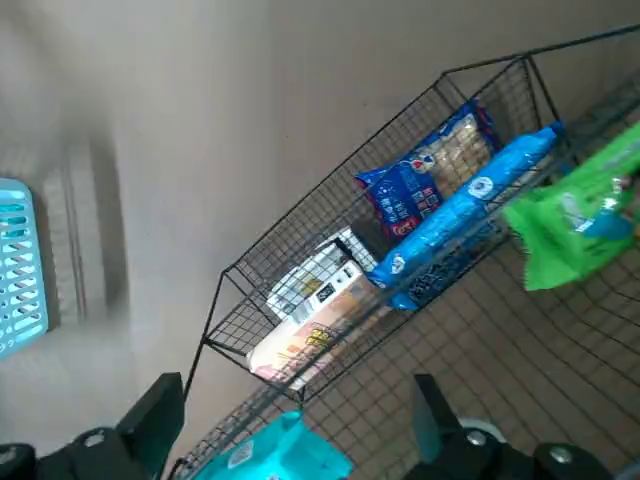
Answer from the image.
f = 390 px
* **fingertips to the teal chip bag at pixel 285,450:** 9 centimeters
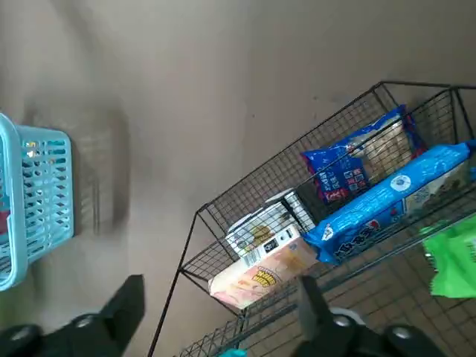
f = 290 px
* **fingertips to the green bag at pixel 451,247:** 15 centimeters
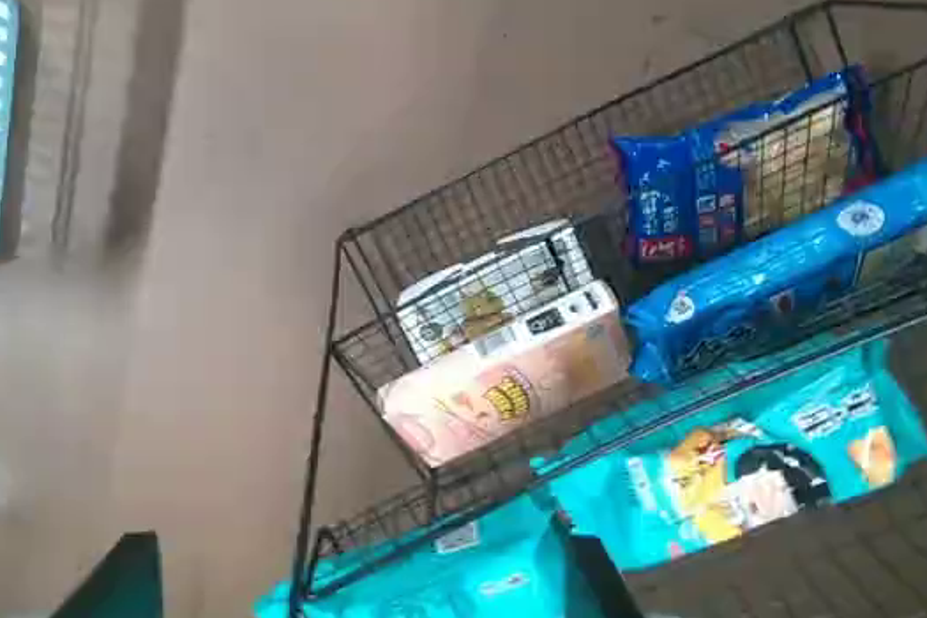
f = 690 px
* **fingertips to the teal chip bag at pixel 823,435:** 16 centimeters
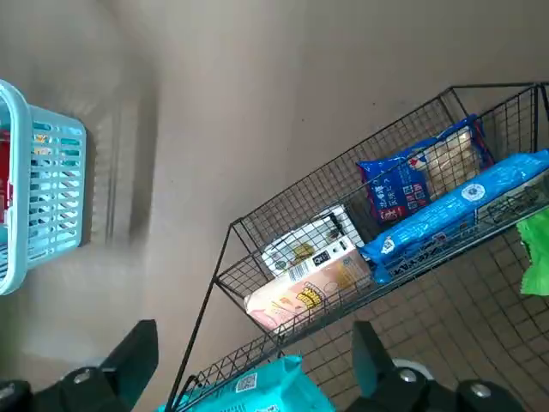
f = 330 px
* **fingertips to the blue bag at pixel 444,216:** 29 centimeters
